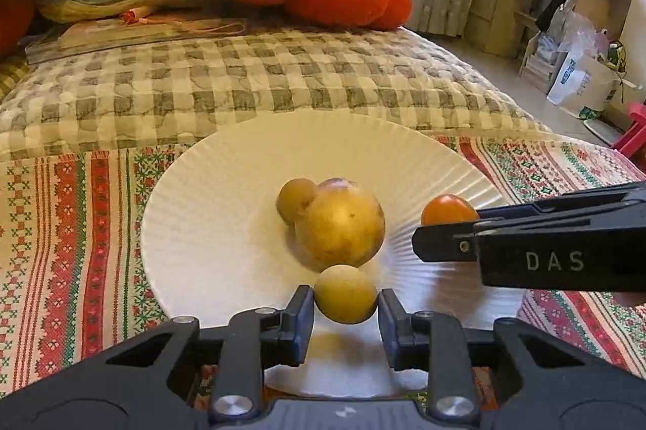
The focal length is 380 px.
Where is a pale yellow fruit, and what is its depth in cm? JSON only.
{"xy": [346, 293], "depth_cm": 14.3}
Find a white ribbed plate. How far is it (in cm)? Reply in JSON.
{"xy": [217, 257], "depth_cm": 19.1}
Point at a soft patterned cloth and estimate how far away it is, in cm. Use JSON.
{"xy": [48, 279], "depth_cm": 18.4}
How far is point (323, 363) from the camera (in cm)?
14.2
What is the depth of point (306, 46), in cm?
33.3
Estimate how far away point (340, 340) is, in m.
0.156
